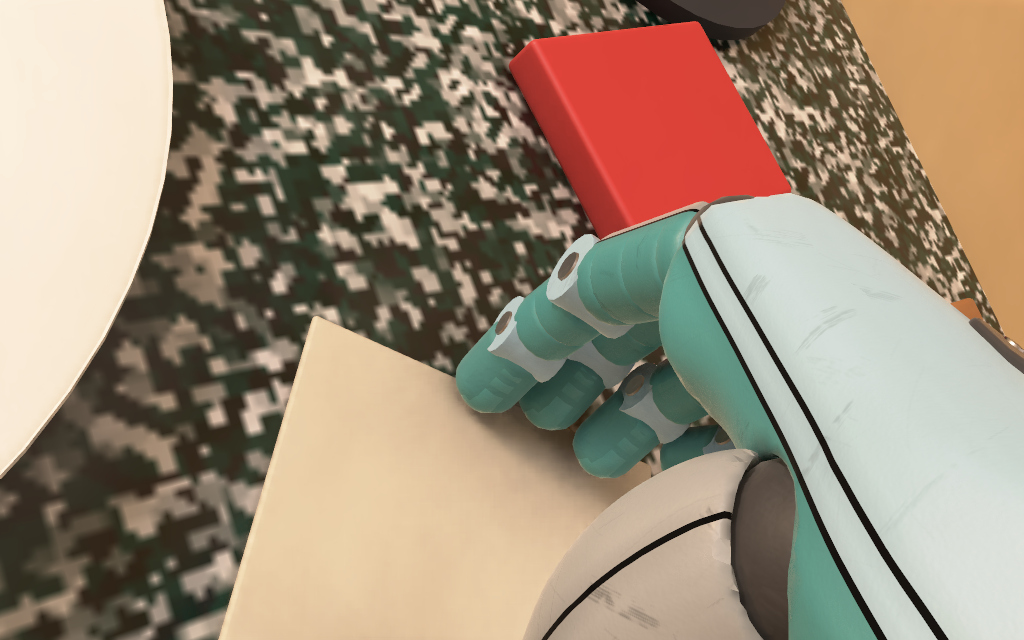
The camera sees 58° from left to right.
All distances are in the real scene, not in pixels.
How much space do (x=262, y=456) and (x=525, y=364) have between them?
58 millimetres

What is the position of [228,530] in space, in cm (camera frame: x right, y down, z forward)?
(-5.4, 4.0, 17.4)

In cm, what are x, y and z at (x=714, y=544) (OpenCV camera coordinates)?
(2.1, 2.3, 9.5)

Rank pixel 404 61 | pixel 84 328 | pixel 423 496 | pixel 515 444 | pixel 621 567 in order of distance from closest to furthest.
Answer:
pixel 621 567, pixel 84 328, pixel 423 496, pixel 515 444, pixel 404 61

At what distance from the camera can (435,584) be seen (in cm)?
19.3

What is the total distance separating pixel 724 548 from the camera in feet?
0.31

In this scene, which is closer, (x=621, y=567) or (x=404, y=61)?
(x=621, y=567)

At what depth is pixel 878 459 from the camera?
0.09 meters

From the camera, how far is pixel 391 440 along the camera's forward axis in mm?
200

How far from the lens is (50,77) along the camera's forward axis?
0.556 ft

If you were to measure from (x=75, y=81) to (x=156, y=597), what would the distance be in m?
0.10

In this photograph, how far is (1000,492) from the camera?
76 millimetres

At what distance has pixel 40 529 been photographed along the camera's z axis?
0.510ft

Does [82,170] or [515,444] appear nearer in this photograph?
[82,170]

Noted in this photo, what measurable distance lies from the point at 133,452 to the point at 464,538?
0.07 meters

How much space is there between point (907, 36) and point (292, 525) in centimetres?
47.7

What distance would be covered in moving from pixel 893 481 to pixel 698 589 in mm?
24

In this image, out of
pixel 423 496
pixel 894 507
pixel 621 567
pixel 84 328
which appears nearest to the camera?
pixel 894 507

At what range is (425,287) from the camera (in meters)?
0.22

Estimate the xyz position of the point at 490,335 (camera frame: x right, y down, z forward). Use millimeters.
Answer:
(-5, 3, 204)

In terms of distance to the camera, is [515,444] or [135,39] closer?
[135,39]

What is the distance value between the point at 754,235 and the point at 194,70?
0.466 feet

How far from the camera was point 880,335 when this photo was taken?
0.10m
